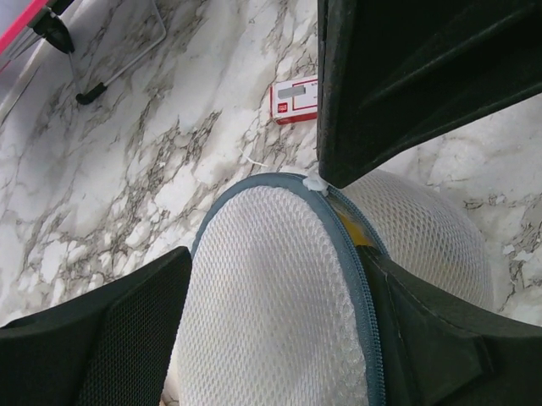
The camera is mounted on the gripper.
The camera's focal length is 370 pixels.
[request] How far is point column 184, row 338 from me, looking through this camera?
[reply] Around 0.193 m
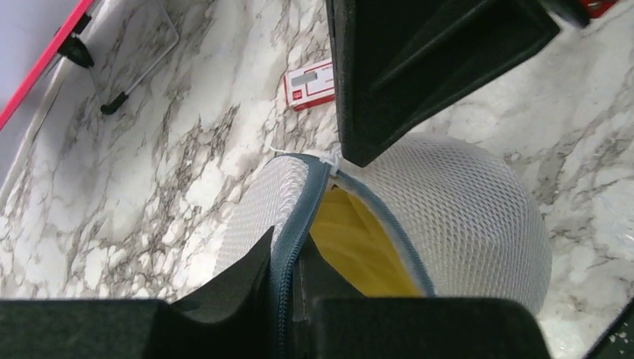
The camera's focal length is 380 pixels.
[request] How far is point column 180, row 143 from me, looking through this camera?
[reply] Around 0.451 m
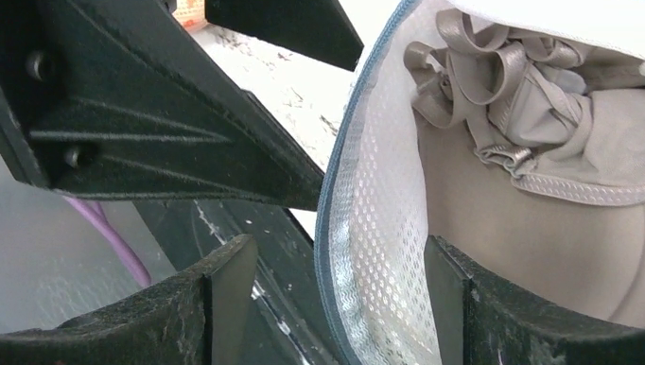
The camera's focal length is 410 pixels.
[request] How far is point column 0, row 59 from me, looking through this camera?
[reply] Around 0.094 m
